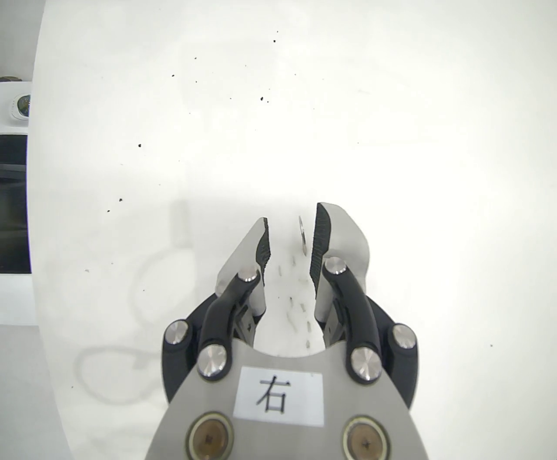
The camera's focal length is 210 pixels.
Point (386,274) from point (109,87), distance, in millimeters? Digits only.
241
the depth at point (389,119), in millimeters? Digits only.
151
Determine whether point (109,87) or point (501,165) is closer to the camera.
point (109,87)
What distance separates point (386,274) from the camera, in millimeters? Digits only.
151
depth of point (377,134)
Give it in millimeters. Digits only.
150
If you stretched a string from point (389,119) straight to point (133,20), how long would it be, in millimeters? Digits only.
202
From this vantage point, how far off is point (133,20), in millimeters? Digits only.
137
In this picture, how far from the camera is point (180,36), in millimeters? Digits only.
140
